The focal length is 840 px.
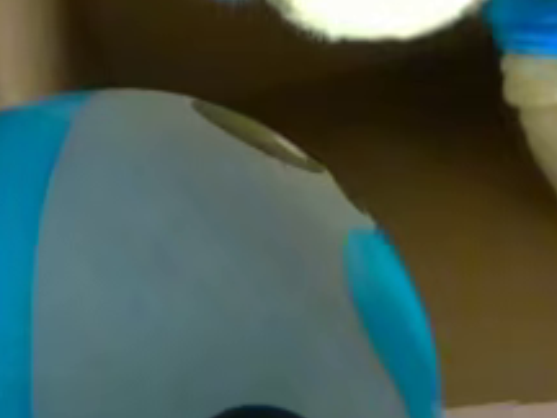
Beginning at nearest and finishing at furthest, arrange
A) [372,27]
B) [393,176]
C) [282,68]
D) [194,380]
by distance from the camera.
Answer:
[194,380] < [372,27] < [393,176] < [282,68]

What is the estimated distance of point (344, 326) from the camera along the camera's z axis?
0.239ft

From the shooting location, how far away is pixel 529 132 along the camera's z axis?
0.14 meters

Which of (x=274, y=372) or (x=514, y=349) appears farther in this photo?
(x=514, y=349)

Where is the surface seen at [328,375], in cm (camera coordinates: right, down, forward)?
(0.4, 1.3, 7.1)

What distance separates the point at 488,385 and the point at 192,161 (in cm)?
7.7

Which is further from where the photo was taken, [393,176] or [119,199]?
[393,176]

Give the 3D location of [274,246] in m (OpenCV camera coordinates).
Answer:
(-0.001, 0.003, 0.072)

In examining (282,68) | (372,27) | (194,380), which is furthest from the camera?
(282,68)

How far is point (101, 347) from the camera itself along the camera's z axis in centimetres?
6.4

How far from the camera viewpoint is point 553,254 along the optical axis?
0.15 meters

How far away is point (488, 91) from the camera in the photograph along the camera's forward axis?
0.18 metres

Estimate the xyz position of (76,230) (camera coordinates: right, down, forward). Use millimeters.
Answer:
(-16, 2, 67)

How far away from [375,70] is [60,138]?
0.412 feet

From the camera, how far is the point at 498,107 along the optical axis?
173 mm

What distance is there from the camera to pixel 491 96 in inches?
6.96

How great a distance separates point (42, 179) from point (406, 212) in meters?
0.10

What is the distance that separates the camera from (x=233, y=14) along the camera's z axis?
0.592ft

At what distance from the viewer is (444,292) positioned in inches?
5.73

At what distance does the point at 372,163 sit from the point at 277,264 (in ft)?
0.34

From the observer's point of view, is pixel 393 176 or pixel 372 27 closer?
pixel 372 27
